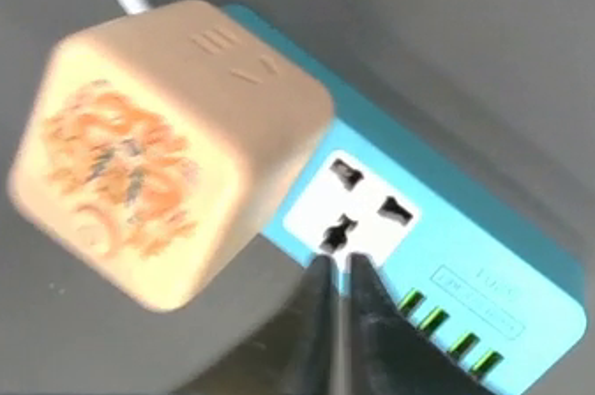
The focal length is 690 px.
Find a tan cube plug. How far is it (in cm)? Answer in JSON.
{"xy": [172, 133], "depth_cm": 16.0}
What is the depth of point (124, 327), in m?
0.297
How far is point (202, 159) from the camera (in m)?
0.159
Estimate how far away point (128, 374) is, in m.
0.305
